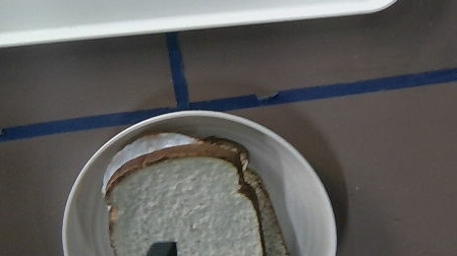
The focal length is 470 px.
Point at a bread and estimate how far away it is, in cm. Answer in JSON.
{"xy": [187, 190], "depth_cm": 31.1}
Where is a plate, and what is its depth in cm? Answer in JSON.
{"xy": [296, 190], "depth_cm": 35.1}
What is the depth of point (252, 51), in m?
0.342
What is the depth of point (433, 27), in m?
0.339
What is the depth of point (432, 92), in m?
0.348
